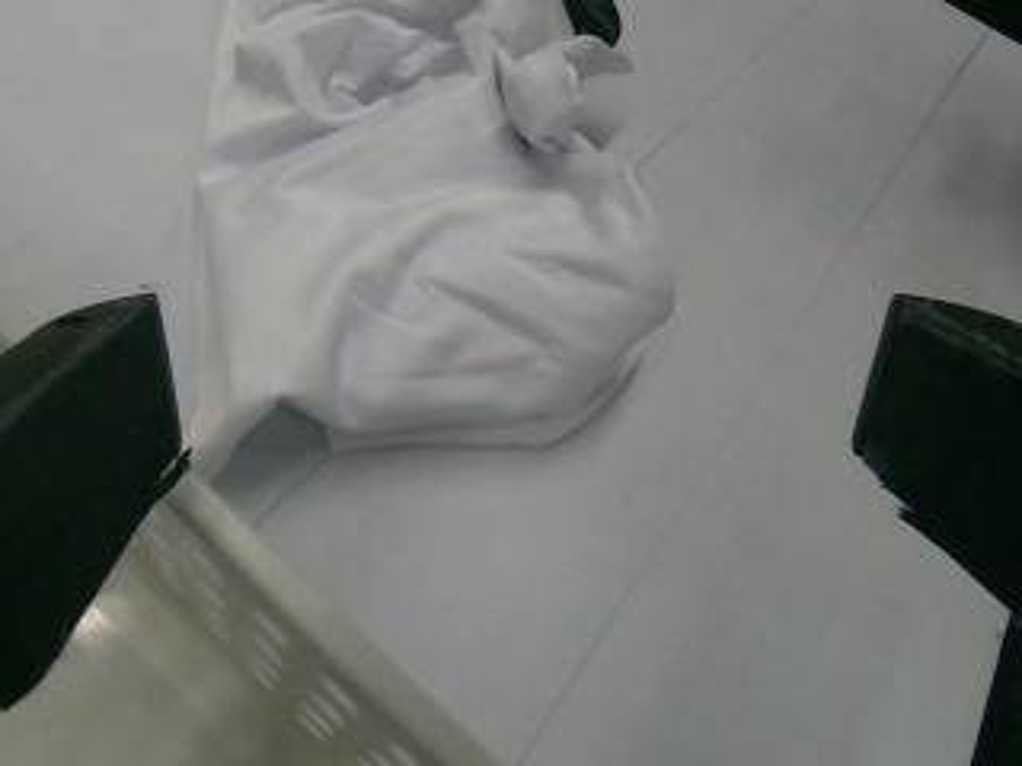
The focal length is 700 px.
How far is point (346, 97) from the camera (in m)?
0.253
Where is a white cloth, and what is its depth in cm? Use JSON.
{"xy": [435, 288], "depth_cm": 19.7}
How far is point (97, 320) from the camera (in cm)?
7.7
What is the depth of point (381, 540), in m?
0.195
